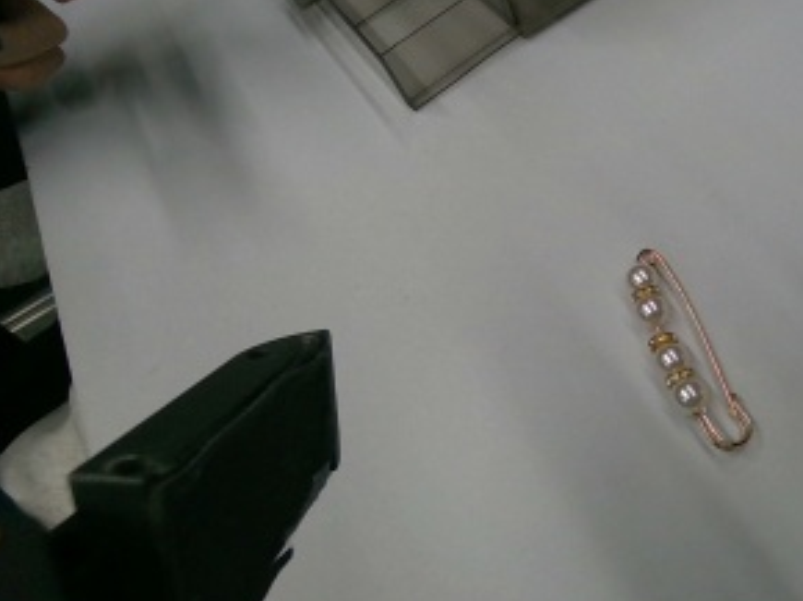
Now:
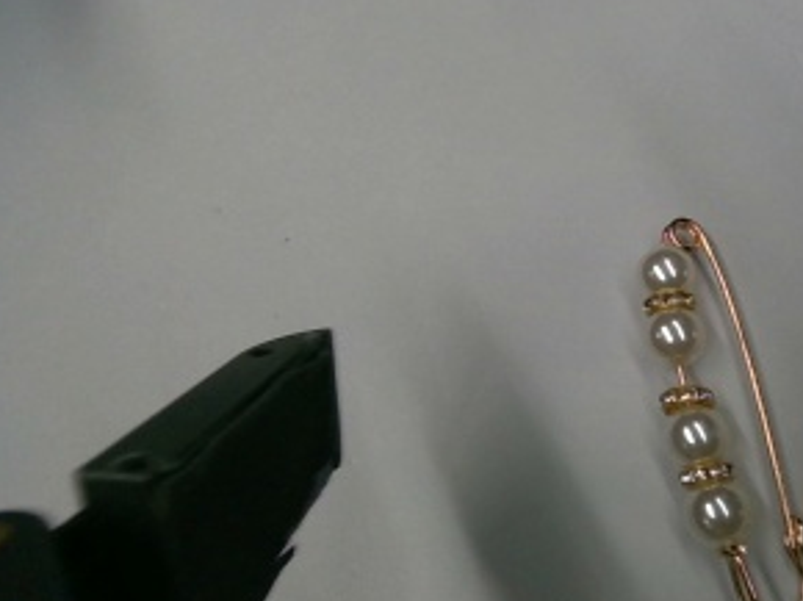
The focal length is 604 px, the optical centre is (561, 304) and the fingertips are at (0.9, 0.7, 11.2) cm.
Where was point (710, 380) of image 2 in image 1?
[674, 331]
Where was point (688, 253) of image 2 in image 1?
[652, 267]
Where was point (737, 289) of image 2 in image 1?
[683, 282]
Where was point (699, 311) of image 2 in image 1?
[663, 296]
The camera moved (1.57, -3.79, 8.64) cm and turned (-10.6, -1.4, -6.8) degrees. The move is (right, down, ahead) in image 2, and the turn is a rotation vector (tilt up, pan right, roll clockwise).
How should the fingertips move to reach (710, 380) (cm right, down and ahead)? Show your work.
In image 1: (674, 331)
Lens distortion: small
Corrected for the turn = (674, 331) rotated by (10.6, 1.4, 6.8) degrees = (693, 233)
Shift in y = 233 - 380 = -147 px
Pixels from centre = 233 - 304 = -71 px
Depth = (focal length * move down - pixels from centre * move ahead) / shift = (604 * (-3.79) - (-71) * 8.64) / (-147) = (-2289.16 - (-613.44)) / (-147) = -1675.72 / (-147) = 11.4 cm
Right of the camera = (x - centre x) * depth / focal length = (710 - 561) * 11.4 / 604 = 2.8 cm
Down from the camera = (y - centre y) * depth / focal length = (380 - 304) * 11.4 / 604 = 1.4 cm
Offset = (right, down, depth) - fingertips = (2.8, 1.4, 11.4) - (0.9, 0.7, 11.2) = (1.9, 0.7, 0.2) cm
Between the fingers? yes
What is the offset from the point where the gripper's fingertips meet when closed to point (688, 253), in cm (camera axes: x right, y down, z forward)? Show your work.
In image 1: (652, 267)
Lens distortion: small
Corrected for the turn = (652, 267) rotated by (10.6, 1.4, 6.8) degrees = (681, 165)
Shift in y = 165 - 253 = -88 px
Pixels from centre = 165 - 304 = -139 px
Depth = (focal length * move down - pixels from centre * move ahead) / shift = (604 * (-3.79) - (-139) * 8.64) / (-88) = (-2289.16 - (-1200.96)) / (-88) = -1088.2 / (-88) = 12.4 cm
Right of the camera = (x - centre x) * depth / focal length = (688 - 561) * 12.4 / 604 = 2.6 cm
Down from the camera = (y - centre y) * depth / focal length = (253 - 304) * 12.4 / 604 = -1.0 cm
Offset = (right, down, depth) - fingertips = (2.6, -1.0, 12.4) - (0.9, 0.7, 11.2) = (1.7, -1.7, 1.2) cm
Between the fingers? no
